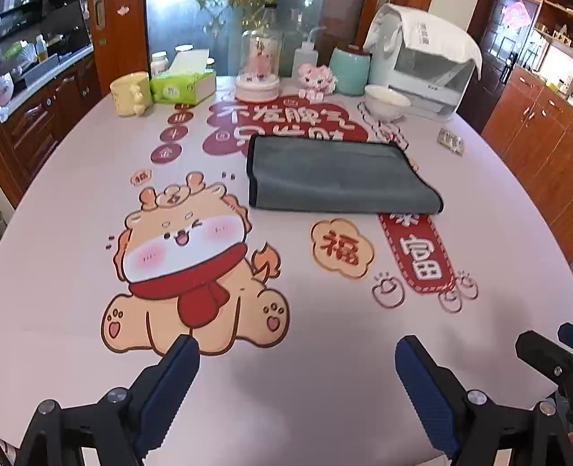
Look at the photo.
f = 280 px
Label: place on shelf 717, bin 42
Distance of the surface at <257, 405> from the lens? Give it in mm.
Answer:
Approximately 220 millimeters.
How far does the point near <337, 175> lie from the point of view of this shot? Give it in mm.
Answer:
423 millimeters from the camera.
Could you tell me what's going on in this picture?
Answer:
Black gripper fingers reach in over a pale table printed with cartoon animals and reddish shapes, with a dark flat rectangular item on it and a mug, a tissue box, containers and other household things along the back.
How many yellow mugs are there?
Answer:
One
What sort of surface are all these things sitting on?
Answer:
A pale table with cartoon prints
Is it the case that the pink toy near <316, 80> is closer to the camera than the pink table near <70, 211>?
Answer:
No
What is the distance between the camera and the teal canister near <350, 69>? Give it in mm.
Answer:
Looks like 627 millimeters.
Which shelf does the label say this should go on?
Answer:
Shelf 717
